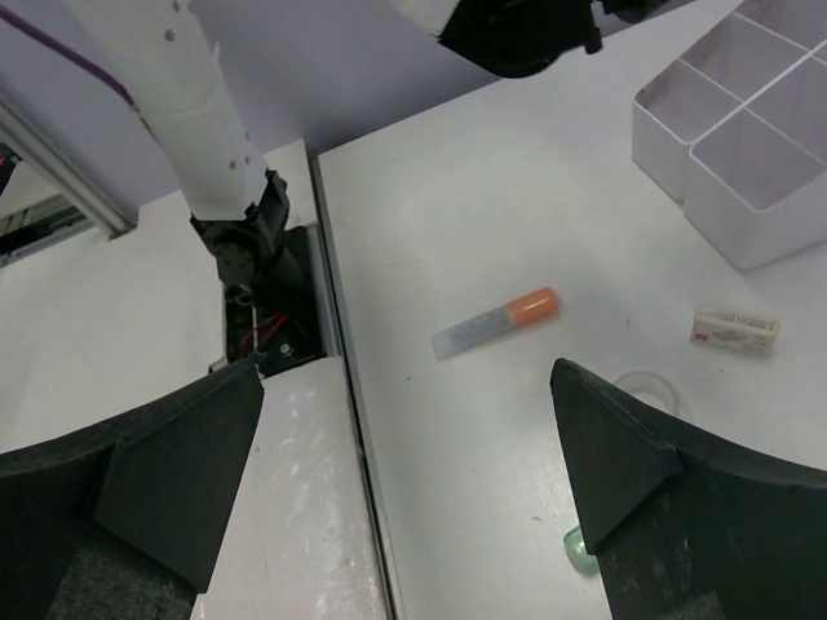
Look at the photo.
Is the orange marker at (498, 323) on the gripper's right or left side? right
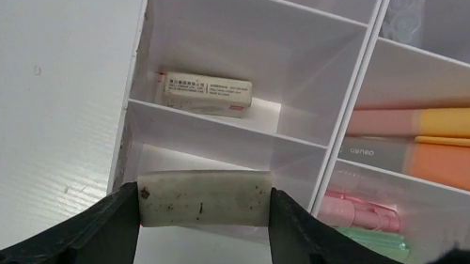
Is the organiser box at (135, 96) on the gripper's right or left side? left
